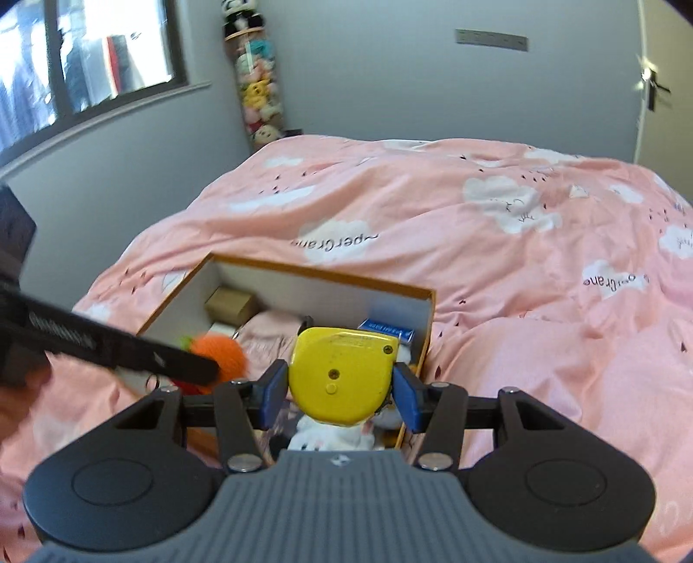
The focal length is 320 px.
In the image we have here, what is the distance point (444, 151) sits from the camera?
2.759ft

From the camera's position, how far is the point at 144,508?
0.038 metres

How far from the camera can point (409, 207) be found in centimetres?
54.6

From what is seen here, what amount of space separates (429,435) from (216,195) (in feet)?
2.822

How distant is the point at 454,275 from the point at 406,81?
5.297ft

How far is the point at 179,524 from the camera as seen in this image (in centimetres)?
3.6

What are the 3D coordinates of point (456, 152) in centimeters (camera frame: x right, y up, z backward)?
(33.8, 40.5, -83.4)

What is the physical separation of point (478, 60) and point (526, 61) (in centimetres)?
27.7

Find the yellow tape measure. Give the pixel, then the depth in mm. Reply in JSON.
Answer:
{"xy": [342, 375], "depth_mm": 138}

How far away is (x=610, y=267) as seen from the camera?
427 millimetres

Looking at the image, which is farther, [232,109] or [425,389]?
[232,109]

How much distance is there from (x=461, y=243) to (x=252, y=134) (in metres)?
1.890

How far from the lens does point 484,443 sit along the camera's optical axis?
0.208m

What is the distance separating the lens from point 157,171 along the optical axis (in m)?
1.395

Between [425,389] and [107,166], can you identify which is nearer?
[425,389]

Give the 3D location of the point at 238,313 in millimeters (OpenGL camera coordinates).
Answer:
(-128, -27, -398)

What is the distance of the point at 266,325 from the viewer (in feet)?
1.306

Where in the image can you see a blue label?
[386,331]
